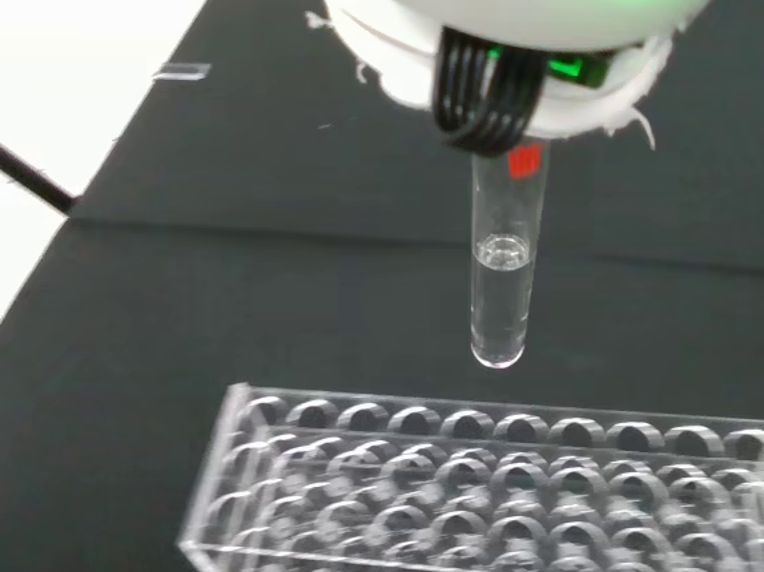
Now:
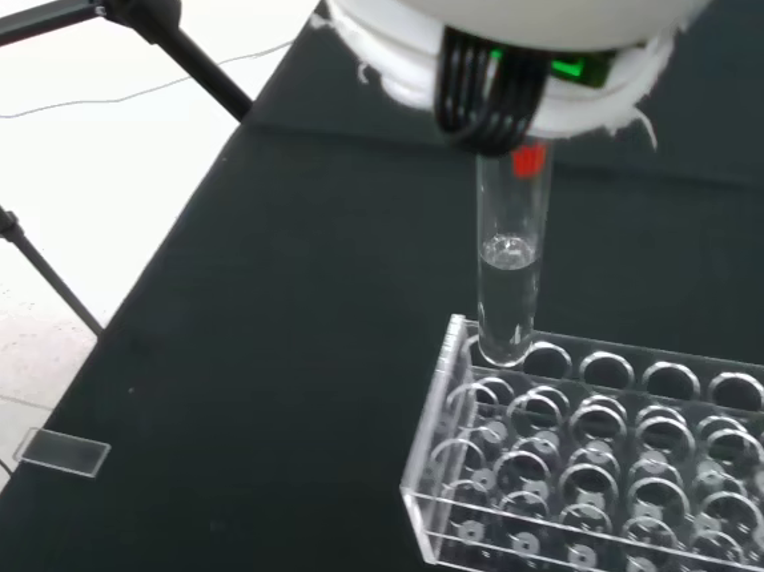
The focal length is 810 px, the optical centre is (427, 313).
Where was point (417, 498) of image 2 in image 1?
[202, 548]
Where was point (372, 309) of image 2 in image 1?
[186, 383]
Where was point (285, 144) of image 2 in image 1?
[107, 237]
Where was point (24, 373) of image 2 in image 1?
out of view
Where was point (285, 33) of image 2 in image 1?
hidden
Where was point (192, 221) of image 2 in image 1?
[17, 317]
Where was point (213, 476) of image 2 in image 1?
[35, 554]
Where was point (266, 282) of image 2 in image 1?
[87, 368]
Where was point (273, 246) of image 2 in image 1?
[94, 333]
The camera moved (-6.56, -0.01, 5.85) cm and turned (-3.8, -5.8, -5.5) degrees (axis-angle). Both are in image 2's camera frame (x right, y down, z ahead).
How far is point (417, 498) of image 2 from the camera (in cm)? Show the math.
Match in image 1: (202, 548)
Lens distortion: small
Corrected for the turn = (202, 548) rotated by (3.8, 5.8, 5.5) degrees = (273, 468)
Parallax in x = 273 - 417 = -144 px
Pixels from centre = 273 - 427 = -154 px
Depth = (focal length · move right - pixels from centre · move ahead) / parallax = (810 · (-6.56) - (-154) · 5.85) / (-144) = (-5313.6 - (-900.9)) / (-144) = -4412.7 / (-144) = 30.6 cm
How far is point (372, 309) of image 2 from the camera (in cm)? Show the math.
Match in image 1: (186, 383)
Lens distortion: small
Corrected for the turn = (186, 383) rotated by (3.8, 5.8, 5.5) degrees = (270, 309)
Parallax in x = 270 - 372 = -102 px
Pixels from centre = 270 - 427 = -157 px
Depth = (focal length · move right - pixels from centre · move ahead) / parallax = (810 · (-6.56) - (-157) · 5.85) / (-102) = (-5313.6 - (-918.45)) / (-102) = -4395.15 / (-102) = 43.1 cm
